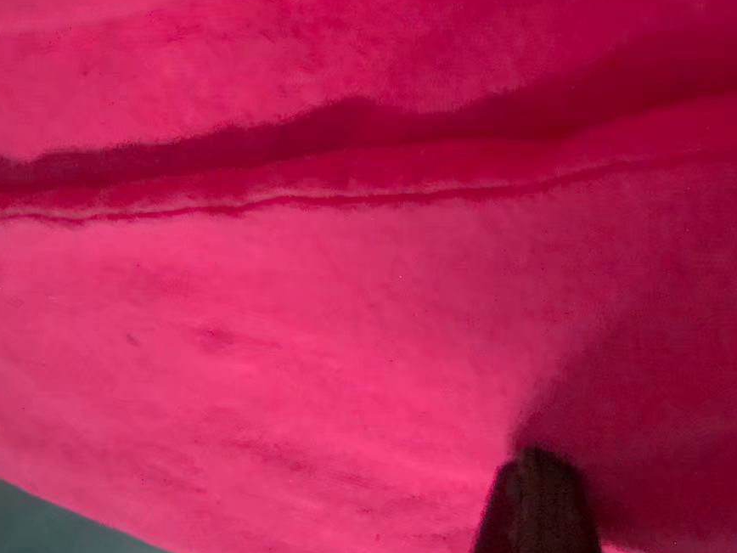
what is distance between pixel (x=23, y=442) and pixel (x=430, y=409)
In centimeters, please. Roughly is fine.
approx 17 centimeters
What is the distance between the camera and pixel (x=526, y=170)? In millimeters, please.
Pixel (x=526, y=170) sits about 65 millimeters away.
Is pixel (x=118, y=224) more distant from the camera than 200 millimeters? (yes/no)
no
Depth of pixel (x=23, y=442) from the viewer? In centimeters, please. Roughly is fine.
I'd estimate 23 centimeters.
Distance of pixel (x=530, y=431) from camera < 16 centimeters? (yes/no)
yes
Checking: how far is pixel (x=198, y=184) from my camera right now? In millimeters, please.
That's 100 millimeters.
